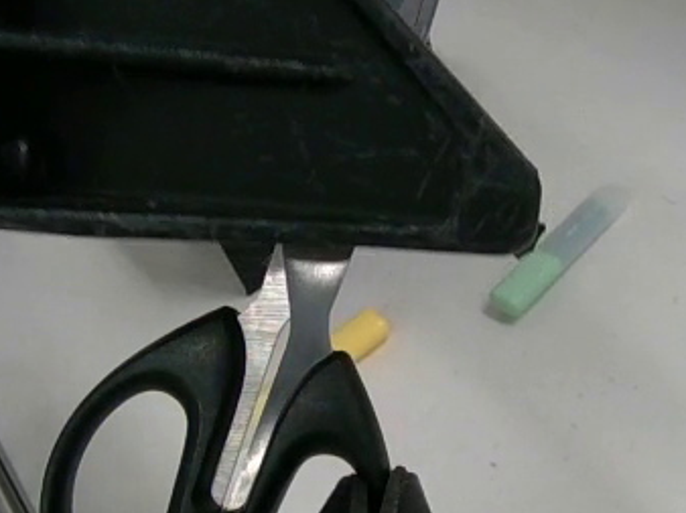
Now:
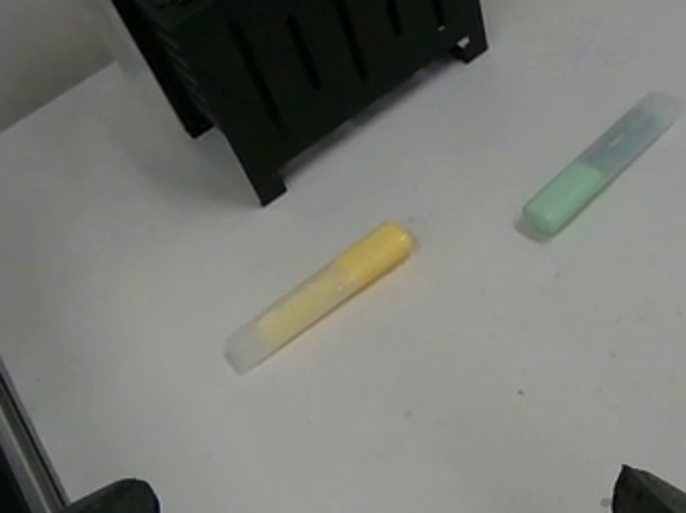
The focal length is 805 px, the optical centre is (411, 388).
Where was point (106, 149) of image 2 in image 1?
[98, 243]
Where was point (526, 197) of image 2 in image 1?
[492, 284]
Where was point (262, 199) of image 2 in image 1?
[247, 288]
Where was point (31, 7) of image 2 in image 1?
hidden
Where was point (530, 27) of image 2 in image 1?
hidden
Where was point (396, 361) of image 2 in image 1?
hidden
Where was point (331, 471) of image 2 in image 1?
out of view
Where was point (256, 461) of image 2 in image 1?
out of view
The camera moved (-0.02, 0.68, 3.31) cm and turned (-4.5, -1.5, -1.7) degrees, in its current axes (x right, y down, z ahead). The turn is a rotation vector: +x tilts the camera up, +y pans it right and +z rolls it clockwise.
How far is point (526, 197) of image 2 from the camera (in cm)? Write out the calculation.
Match in image 1: (492, 284)
Lens distortion: small
Corrected for the turn = (492, 284) rotated by (4.5, 1.5, 1.7) degrees = (519, 221)
Disparity in y = 221 - 197 = 24 px
Pixels from centre = 221 - 388 = -167 px
Depth = (focal length * move down - pixels from centre * move ahead) / disparity = (805 * 0.68 - (-167) * 3.31) / 24 = (547.4 - (-552.77)) / 24 = 1100.17 / 24 = 45.8 cm
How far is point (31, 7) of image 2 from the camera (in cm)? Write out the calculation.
Match in image 1: hidden, so can't triangulate
Depth: about 61.4 cm
